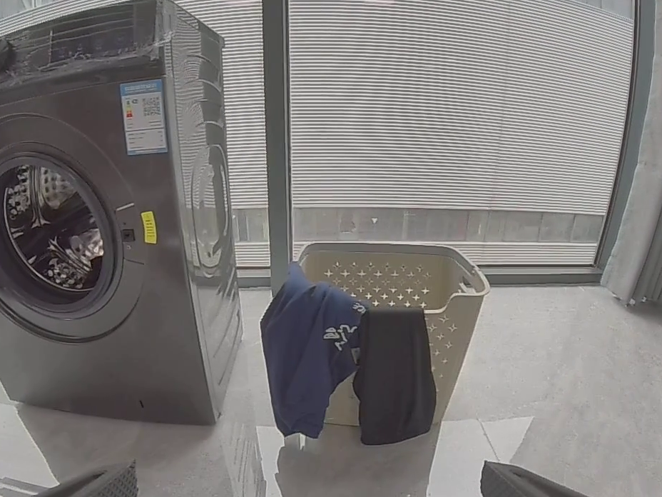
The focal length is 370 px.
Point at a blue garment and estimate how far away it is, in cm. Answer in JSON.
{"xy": [309, 327], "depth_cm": 63.3}
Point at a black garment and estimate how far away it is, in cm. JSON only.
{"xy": [395, 388], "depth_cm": 66.0}
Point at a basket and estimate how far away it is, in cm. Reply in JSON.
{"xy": [386, 274], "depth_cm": 88.0}
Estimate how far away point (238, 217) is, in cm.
135.5
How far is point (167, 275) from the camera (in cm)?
61.8
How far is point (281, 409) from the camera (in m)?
0.687
